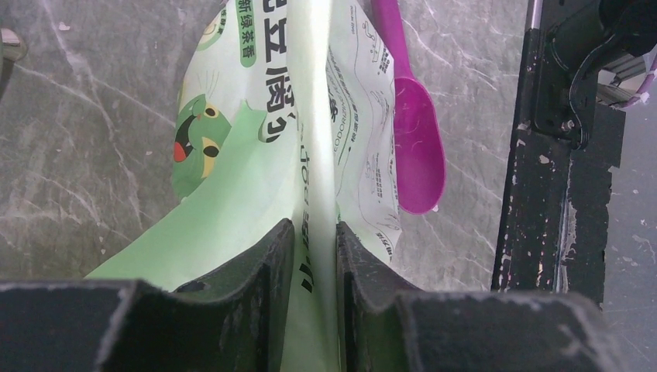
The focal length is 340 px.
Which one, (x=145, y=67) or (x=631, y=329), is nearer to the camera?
(x=145, y=67)

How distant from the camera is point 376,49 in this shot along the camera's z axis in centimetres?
22.3

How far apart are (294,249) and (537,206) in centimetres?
31.0

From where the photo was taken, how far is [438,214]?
332 millimetres

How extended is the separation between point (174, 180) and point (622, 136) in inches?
17.94

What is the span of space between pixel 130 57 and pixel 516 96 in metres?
0.393

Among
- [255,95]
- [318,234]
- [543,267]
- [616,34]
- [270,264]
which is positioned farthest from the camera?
[543,267]

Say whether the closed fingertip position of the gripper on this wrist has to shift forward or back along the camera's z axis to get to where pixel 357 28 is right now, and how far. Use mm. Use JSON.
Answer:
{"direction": "forward", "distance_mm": 59}

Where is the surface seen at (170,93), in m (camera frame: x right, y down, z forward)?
(-0.146, -0.088, 0.310)

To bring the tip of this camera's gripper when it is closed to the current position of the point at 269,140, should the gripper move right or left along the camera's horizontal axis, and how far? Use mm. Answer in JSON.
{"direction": "left", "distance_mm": 25}

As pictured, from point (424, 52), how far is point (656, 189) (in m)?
0.299

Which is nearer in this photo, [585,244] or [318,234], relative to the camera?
[318,234]

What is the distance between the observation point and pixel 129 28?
31.2cm

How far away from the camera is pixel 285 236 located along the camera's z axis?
0.400 ft

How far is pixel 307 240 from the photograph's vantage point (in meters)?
0.136

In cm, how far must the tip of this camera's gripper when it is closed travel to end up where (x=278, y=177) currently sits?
3.2

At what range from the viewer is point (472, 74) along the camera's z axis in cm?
35.5

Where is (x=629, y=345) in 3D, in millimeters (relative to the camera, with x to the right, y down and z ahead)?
(308, 160, 338)

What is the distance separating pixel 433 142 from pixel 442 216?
0.267 feet

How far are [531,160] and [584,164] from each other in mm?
61

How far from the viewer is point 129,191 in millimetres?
296

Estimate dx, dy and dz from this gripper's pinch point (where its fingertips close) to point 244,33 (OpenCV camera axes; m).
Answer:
(-0.044, -0.111, 0.052)

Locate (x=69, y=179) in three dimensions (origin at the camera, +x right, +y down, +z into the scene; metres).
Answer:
(-0.227, -0.008, 0.290)

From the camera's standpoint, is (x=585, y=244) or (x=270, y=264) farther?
(x=585, y=244)

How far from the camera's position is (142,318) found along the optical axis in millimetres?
35

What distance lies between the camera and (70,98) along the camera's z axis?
29.8cm

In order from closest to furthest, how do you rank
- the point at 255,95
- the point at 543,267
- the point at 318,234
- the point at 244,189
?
the point at 318,234 < the point at 244,189 < the point at 255,95 < the point at 543,267
